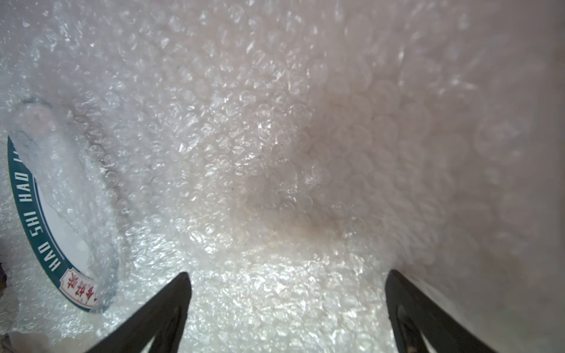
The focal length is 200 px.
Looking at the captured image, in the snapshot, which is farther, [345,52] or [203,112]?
[203,112]

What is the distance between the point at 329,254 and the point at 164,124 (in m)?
0.129

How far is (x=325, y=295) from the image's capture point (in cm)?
11.4

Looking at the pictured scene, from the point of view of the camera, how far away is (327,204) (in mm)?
108

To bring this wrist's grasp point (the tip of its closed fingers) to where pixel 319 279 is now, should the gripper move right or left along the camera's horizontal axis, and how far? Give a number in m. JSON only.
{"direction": "right", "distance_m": 0.021}

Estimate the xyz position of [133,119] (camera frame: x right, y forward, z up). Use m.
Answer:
(-0.107, 0.141, 0.036)

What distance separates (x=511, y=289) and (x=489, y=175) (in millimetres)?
47

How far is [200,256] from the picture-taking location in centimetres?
14.5

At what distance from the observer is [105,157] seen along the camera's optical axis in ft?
0.516

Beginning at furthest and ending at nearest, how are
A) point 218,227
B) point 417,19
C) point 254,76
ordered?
point 218,227 → point 254,76 → point 417,19

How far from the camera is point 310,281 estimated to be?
117mm

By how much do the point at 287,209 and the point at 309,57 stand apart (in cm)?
7.5

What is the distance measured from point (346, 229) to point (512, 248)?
0.066 m

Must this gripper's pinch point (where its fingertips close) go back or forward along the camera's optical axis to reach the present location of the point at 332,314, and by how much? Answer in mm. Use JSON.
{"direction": "forward", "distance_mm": 19}

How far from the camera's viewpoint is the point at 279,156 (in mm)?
111

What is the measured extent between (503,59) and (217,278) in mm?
184

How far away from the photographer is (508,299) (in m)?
0.085

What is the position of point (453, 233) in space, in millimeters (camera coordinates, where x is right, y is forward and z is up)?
(77, 89, -25)

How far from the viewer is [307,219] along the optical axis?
0.112 metres

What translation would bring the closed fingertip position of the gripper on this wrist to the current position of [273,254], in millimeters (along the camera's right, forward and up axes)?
(-7, 29, 4)

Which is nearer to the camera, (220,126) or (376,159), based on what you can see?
(376,159)

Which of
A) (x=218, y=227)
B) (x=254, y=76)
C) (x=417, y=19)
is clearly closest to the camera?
(x=417, y=19)

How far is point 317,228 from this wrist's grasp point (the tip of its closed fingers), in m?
0.033

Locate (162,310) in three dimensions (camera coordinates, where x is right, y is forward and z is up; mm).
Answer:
(-48, 78, -50)

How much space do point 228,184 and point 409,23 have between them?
116 millimetres

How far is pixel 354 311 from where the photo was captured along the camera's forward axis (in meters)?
0.110
